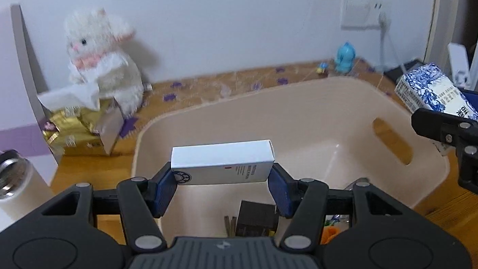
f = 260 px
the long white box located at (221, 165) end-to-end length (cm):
5.6
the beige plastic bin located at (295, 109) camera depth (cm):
32.5
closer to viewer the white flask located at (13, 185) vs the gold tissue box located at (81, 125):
white flask
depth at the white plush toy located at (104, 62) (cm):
42.8
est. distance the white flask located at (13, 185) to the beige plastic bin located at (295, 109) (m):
0.340
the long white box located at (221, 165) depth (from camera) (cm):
13.3
